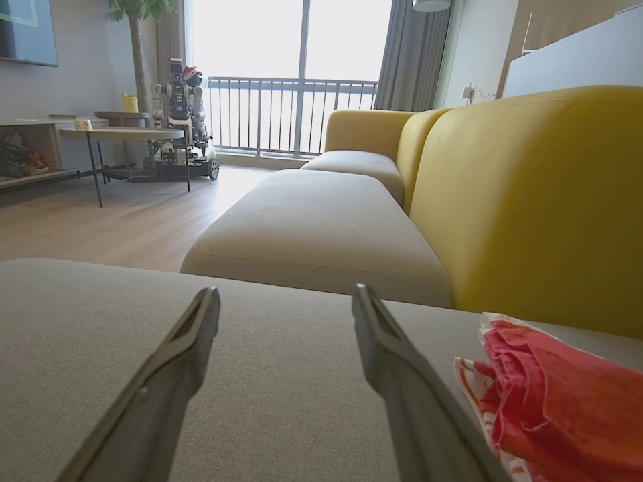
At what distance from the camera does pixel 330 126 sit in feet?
8.30

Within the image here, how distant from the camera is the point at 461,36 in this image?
239.3cm

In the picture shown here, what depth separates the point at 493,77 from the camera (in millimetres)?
1589

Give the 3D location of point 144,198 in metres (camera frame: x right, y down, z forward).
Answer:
(-1.147, -0.277, 2.017)

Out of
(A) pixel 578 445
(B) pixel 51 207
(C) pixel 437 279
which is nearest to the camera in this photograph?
(A) pixel 578 445

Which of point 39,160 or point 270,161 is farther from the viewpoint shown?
point 270,161

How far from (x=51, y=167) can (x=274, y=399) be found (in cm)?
243.2

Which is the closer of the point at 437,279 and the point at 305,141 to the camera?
the point at 437,279

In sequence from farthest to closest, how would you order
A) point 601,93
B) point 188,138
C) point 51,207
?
point 188,138 > point 51,207 > point 601,93

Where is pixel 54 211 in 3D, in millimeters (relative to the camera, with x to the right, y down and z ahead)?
(-1510, -169, 1683)

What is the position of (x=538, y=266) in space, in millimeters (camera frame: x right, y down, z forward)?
(341, 40, 562)

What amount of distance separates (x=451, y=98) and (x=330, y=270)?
85.52 inches

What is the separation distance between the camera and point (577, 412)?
0.20 m

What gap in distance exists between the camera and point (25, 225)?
144.7cm

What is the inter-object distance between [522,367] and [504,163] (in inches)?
18.11

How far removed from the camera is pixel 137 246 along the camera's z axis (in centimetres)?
136.1

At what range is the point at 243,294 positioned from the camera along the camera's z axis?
1.400 ft

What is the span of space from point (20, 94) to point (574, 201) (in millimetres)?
2862

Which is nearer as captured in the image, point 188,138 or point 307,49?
point 188,138

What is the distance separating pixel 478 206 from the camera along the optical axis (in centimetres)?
67.1

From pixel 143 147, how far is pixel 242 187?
2.952 feet

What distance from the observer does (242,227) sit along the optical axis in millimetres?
737

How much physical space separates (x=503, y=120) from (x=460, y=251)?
259mm
